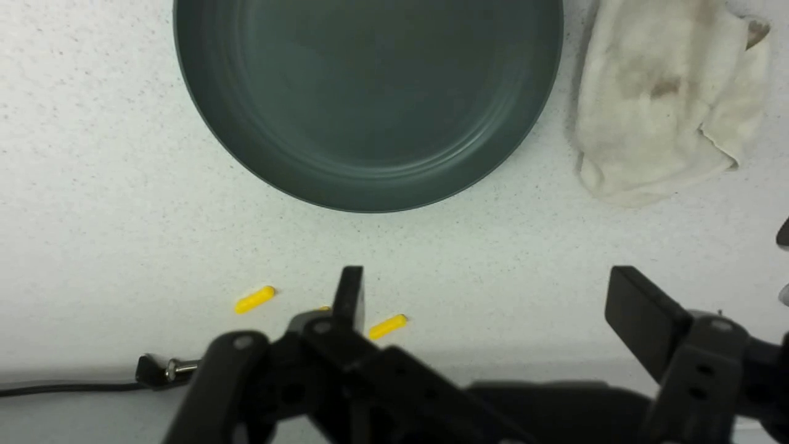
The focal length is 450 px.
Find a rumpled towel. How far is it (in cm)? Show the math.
Pixel: (659, 105)
Edges: (577, 103), (765, 103)
Size in the image = 765 - 577 = 188 px
Real size ~ 15.6 cm
Distance = focal length * real size / size in the image = 450 * 15.6 / 188 = 37.3 cm
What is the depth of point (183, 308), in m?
0.532
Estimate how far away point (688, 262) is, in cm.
50.6
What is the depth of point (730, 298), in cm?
55.4
